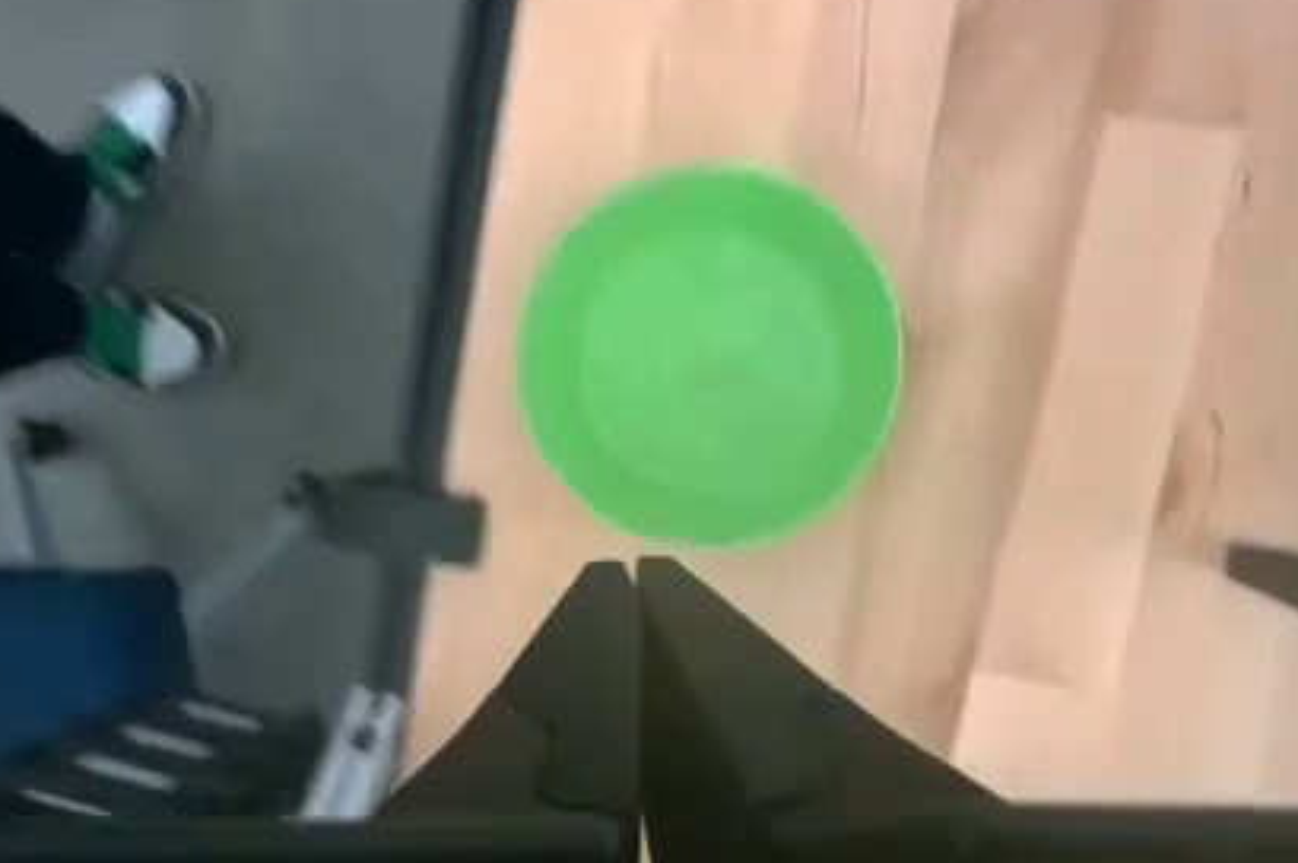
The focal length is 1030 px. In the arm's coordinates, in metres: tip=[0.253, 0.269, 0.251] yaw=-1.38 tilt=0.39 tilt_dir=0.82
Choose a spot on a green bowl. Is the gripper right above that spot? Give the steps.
Green bowl: pixel (715, 315)
Spot straight below the gripper: (739, 449)
Gap right in the image ≈ -0.009 m
Gap up in the image ≈ 0.048 m
Image right, in the arm's axes = (cos(yaw), sin(yaw)) = (cos(-1.38), sin(-1.38)) = (0.190, -0.982)
Image up, in the arm's axes = (-sin(yaw), cos(yaw)) = (0.982, 0.190)
Move = gap right × image right + gap up × image up = -0.009 × (0.190, -0.982) + 0.048 × (0.982, 0.190) = (0.045, 0.018) m
New position = tip + move = (0.253, 0.269) + (0.045, 0.018) = (0.298, 0.287) m
Distance to move = √(0.045² + 0.018²) = 0.048 m
Lined up (within 0.02 m)? 0.048 ≥ 0.02, so no
